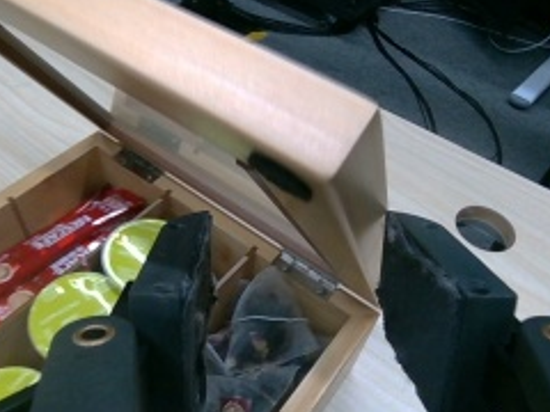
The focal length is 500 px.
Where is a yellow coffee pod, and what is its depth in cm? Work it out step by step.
Location: (81, 296)
Endpoints: (28, 332), (108, 279)
Span in pixels = √((108 - 28)² + (332 - 279)²) = 96 px
True span ≈ 4.8 cm
Distance from the camera = focal length · true span / span in pixels = 500 · 4.8 / 96 = 25.0 cm
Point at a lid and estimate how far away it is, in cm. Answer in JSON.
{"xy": [289, 124], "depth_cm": 7.3}
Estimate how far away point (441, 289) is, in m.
0.074
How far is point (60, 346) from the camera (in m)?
0.063
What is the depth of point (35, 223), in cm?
33.3
